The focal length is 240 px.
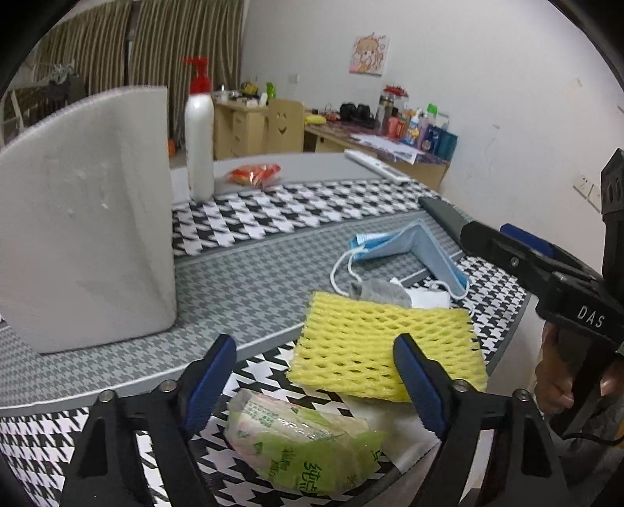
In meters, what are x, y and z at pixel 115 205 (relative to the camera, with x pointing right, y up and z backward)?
(-0.093, 0.031, -0.081)

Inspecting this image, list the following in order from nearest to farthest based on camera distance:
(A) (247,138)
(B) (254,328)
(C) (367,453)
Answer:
(C) (367,453)
(B) (254,328)
(A) (247,138)

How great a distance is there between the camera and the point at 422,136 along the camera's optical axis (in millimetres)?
953

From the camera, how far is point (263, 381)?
144 mm

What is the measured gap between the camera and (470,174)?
901 mm

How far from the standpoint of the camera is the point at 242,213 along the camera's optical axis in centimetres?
28.7

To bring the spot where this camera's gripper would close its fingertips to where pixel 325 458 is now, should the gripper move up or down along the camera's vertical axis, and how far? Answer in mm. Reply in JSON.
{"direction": "down", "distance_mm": 58}

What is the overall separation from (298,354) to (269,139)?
1325 millimetres

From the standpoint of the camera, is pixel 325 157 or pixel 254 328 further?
pixel 325 157

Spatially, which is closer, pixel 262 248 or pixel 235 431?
pixel 235 431

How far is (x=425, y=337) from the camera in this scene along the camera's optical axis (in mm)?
135

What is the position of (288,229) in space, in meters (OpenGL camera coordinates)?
(-0.030, 0.048, -0.273)

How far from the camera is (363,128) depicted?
1.08 meters

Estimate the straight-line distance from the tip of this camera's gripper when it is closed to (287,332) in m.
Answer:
0.05

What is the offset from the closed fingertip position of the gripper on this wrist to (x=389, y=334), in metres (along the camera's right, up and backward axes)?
(0.046, -0.004, -0.009)

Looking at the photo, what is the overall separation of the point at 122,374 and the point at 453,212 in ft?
1.68

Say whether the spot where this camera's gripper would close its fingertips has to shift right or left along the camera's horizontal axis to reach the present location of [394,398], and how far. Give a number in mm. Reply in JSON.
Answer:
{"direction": "right", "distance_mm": 42}

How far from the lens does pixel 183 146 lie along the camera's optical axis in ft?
8.58

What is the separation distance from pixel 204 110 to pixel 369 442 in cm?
34.4

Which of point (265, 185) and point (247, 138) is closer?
point (265, 185)

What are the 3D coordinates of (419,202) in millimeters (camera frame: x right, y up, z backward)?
(196, 129, -405)

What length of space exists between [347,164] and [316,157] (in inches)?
2.96

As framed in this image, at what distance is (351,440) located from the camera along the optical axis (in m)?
0.10

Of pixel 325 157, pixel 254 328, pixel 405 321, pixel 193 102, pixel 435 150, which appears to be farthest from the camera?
pixel 435 150

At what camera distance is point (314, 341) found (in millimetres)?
129

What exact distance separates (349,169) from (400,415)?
0.47m

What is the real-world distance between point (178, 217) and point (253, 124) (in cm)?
160.5
